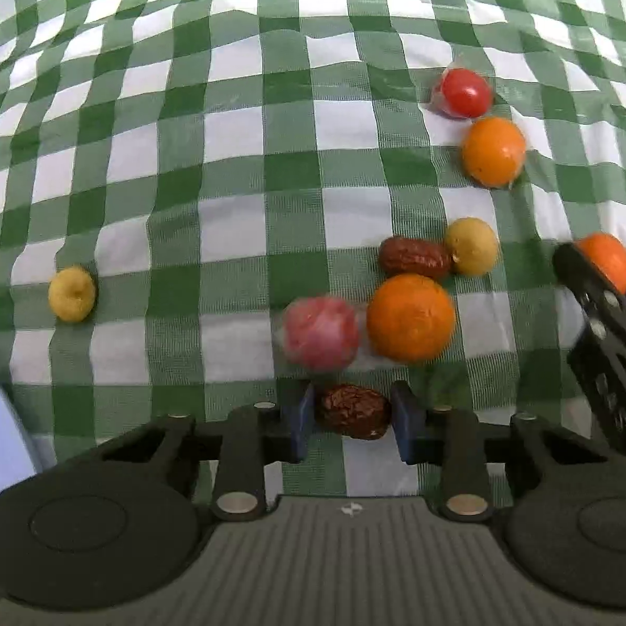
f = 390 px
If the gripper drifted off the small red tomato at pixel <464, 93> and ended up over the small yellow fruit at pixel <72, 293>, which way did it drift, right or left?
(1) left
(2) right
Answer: 1
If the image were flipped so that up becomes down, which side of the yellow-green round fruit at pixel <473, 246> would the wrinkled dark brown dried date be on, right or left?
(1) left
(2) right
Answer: 1
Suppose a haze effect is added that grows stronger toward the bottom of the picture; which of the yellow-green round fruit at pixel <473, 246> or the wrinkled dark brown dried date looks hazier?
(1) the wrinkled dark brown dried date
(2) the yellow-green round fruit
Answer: 1
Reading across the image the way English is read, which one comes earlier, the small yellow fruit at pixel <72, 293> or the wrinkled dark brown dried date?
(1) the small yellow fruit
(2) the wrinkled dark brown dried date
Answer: 1
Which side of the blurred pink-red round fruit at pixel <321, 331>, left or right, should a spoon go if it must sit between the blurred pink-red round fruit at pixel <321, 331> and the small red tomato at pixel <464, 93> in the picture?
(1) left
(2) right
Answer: 2
